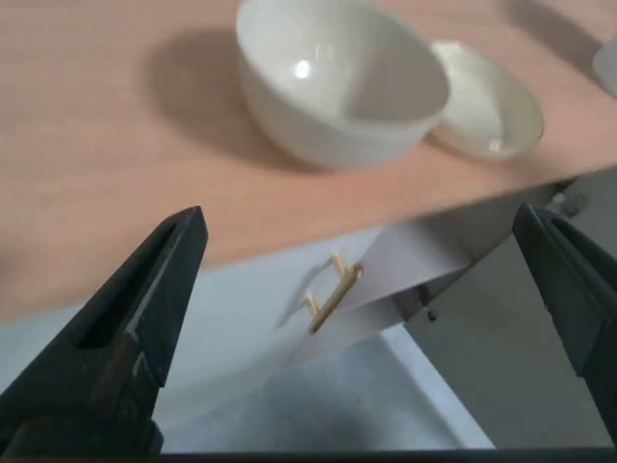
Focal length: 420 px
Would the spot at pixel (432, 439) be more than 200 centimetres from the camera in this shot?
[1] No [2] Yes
[1]

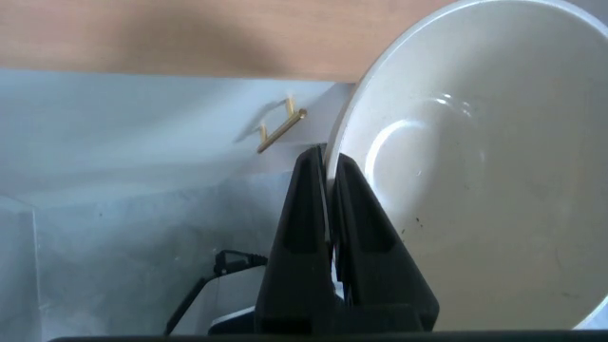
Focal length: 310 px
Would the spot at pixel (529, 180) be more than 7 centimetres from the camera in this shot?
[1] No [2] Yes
[2]

